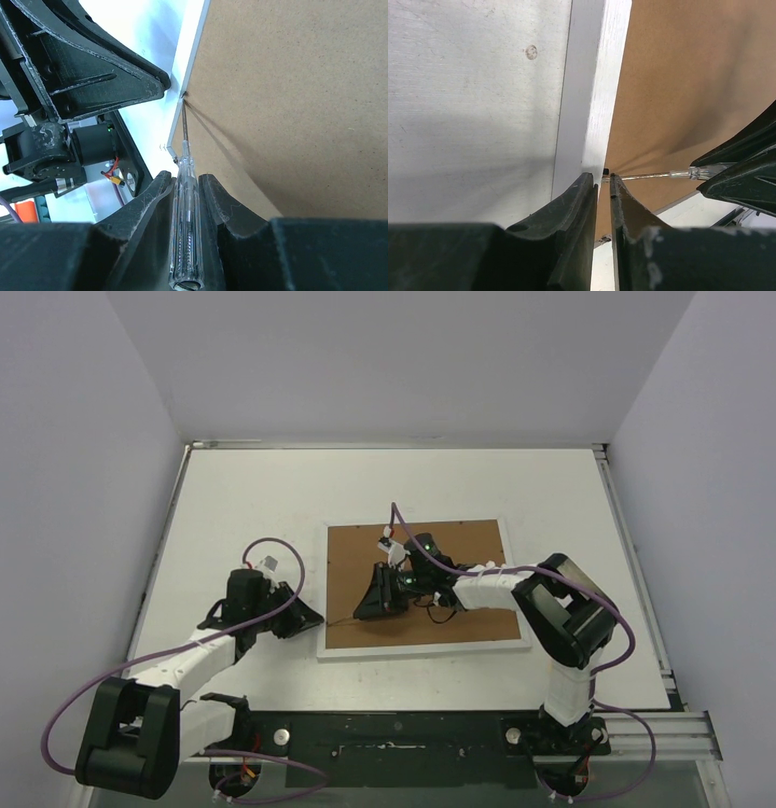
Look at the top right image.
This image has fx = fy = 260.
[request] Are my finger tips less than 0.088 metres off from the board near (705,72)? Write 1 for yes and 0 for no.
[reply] 0
